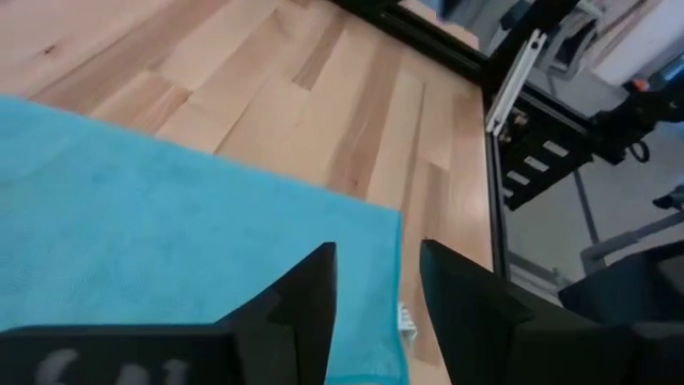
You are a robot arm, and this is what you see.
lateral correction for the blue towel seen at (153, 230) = left: 5.4 inches
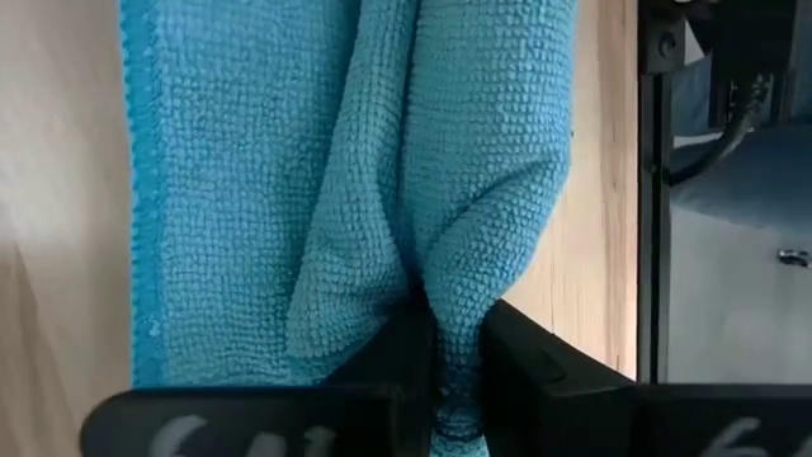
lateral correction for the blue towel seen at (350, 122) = left: 0.9 inches
